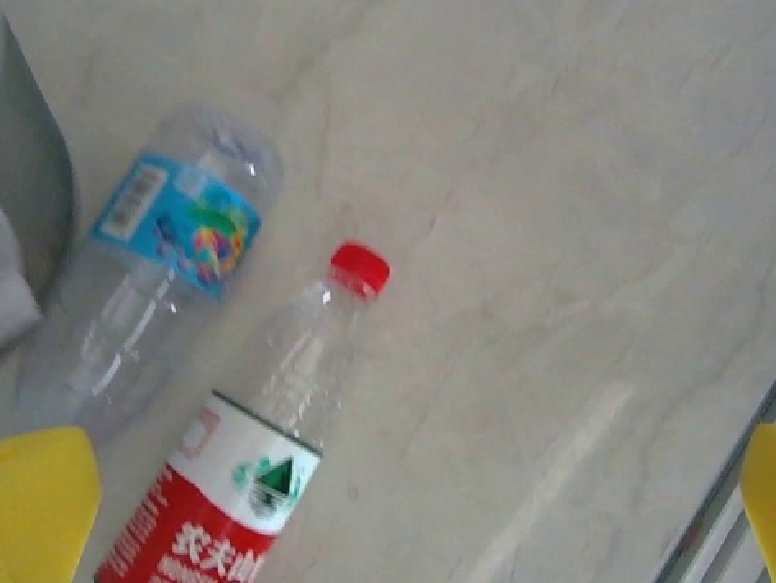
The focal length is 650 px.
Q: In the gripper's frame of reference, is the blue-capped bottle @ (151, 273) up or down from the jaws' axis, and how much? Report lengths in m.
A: 0.081 m down
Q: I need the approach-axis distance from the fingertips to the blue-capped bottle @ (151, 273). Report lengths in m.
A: 0.187 m
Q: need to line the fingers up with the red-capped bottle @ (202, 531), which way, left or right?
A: left
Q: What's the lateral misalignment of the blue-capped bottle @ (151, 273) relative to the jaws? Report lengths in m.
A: 0.121 m to the left
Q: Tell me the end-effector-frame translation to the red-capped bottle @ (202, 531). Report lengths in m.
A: 0.089 m to the left / 0.164 m down / 0.116 m forward
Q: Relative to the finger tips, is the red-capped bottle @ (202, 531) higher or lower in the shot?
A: lower
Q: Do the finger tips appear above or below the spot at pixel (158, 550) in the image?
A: above
